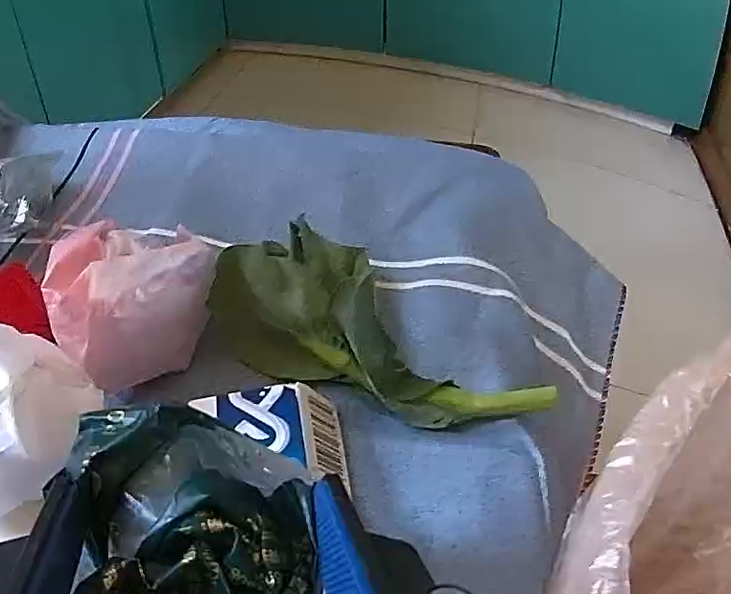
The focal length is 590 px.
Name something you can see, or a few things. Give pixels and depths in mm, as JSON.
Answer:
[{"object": "crumpled dark-green foil wrapper", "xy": [192, 583], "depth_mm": 93}]

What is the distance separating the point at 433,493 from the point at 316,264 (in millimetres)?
99

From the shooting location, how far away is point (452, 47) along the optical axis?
1.383 metres

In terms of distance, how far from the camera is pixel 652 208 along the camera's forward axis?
45.07 inches

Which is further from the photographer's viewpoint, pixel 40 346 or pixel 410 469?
pixel 410 469

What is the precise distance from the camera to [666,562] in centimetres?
25.8

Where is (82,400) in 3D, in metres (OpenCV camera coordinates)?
(-0.081, 0.030, 0.155)

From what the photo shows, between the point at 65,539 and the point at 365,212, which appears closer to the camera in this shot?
the point at 65,539

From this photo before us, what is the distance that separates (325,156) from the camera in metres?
0.329

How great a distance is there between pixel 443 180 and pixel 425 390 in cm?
14.2

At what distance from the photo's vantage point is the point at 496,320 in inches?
9.95

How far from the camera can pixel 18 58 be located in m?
0.751

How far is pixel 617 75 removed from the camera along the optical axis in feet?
4.308

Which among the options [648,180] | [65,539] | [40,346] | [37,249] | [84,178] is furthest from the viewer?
[648,180]

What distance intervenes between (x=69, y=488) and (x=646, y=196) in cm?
129.9

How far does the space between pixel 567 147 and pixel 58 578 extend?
135.6 cm

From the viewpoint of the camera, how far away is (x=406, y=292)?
26.7 cm

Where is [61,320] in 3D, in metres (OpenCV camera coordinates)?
(-0.104, 0.007, 0.184)
